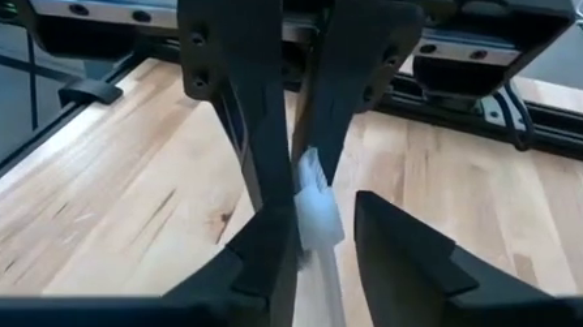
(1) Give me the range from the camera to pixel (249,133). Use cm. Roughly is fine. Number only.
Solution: 12
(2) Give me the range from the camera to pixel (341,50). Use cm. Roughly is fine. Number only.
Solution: 13
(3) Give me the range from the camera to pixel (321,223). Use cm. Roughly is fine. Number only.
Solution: 11
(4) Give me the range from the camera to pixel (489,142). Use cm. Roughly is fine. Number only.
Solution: 45
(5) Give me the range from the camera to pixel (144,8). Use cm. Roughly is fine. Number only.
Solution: 14
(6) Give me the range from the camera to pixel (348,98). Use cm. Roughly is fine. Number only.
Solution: 13
